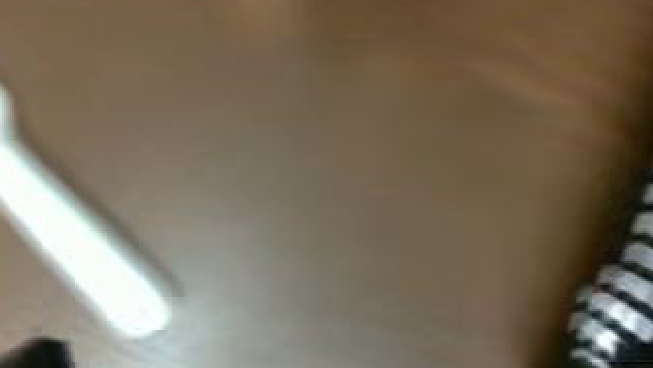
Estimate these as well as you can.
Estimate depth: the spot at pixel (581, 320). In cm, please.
30.2
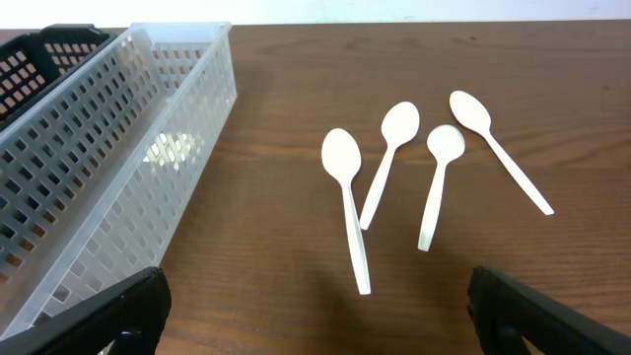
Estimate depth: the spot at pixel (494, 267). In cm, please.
23.8
